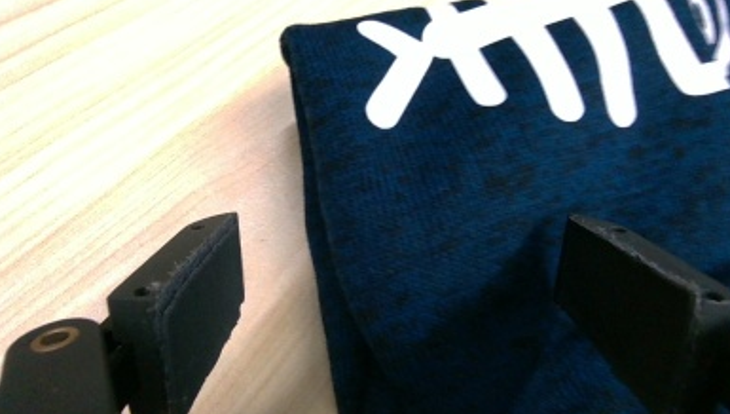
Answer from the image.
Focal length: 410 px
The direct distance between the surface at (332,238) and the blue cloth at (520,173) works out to 5 cm.
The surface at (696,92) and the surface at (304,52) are 12 cm apart.
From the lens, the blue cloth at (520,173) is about 11 cm away.
